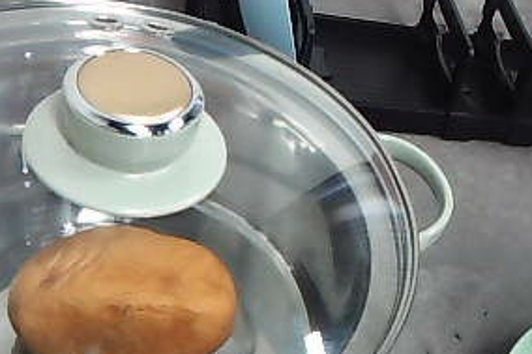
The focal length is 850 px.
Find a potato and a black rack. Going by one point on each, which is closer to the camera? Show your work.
Potato: at (135, 296), depth ~ 35.4 cm
Black rack: at (435, 79), depth ~ 67.3 cm
Comparison: 35.4 < 67.3
Answer: potato
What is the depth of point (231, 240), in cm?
45.3
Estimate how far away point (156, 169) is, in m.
0.299
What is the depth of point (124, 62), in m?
0.303
